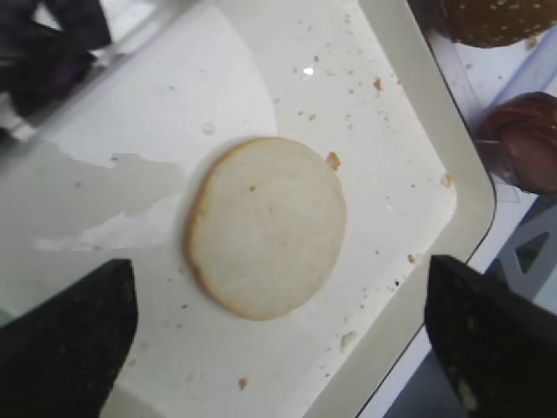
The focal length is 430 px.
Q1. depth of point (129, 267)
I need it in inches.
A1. 4.7 inches.

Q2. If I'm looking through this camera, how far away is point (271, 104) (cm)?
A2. 21.9 centimetres.

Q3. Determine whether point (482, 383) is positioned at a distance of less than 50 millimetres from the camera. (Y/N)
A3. N.

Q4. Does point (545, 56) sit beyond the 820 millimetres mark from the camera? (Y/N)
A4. N.

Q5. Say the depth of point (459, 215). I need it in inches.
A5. 12.1 inches.

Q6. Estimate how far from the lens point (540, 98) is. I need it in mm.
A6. 271 millimetres.

